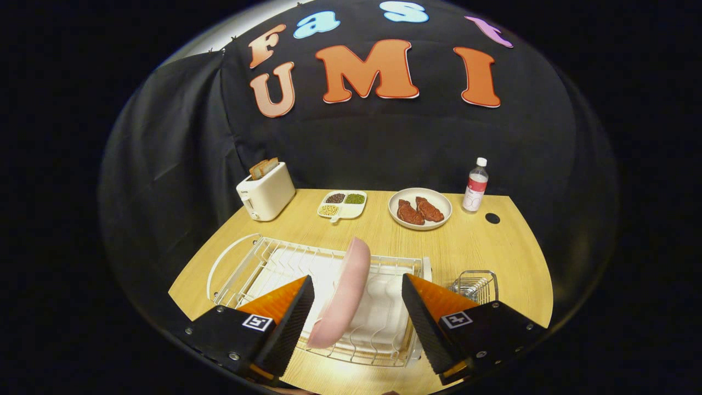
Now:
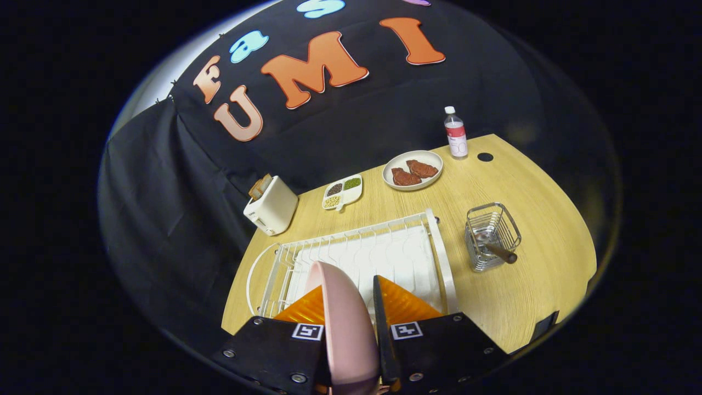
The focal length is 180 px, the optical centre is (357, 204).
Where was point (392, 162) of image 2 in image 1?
[403, 193]
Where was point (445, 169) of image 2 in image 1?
[450, 219]
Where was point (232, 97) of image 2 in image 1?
[276, 71]
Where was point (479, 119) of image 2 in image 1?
[501, 176]
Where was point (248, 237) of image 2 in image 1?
[230, 212]
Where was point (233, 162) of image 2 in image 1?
[247, 132]
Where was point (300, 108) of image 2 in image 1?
[335, 105]
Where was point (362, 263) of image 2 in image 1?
[341, 287]
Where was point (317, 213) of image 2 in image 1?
[309, 215]
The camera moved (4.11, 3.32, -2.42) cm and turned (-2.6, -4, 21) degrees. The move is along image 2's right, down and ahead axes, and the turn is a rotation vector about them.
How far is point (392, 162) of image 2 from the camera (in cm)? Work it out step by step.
Same point in image 1: (403, 193)
Lens distortion: too large to triangulate
Depth ≈ 61.3 cm
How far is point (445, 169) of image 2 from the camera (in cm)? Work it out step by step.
Same point in image 1: (450, 219)
Lens distortion: too large to triangulate
Depth ≈ 49.8 cm
